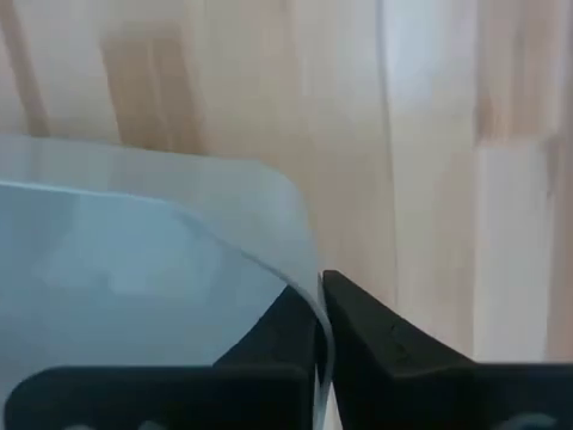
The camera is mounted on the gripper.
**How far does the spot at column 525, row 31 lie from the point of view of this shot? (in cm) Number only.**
18.7

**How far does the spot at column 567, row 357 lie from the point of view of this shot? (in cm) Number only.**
23.8

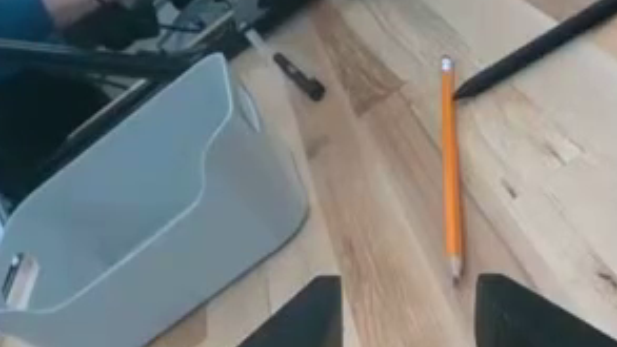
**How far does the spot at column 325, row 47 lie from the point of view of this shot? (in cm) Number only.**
59.3

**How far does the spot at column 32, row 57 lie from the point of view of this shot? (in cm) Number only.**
71.4

